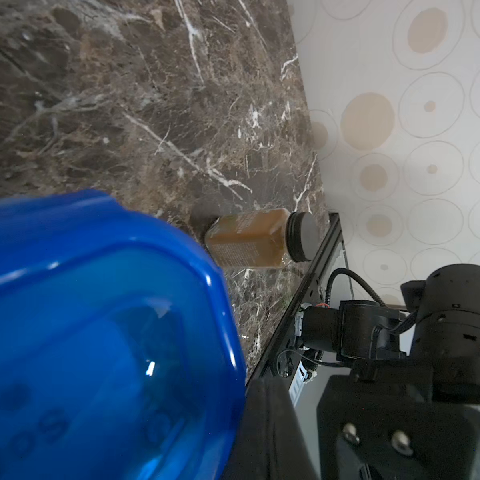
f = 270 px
1. Checking alignment with the brown jar at pixel (x=249, y=241): does the arm go left or right?
left
2. Would the gripper still be short of the brown jar at pixel (x=249, y=241) after advancing 3 inches in the direction it points? True or false?
true
3. What's the distance to the dark lid at pixel (x=302, y=239) from the camera position? Answer in inches.
8.9
4. am I lined up on the dark lid at pixel (x=302, y=239) to within 0.55 inches
True or false?
false
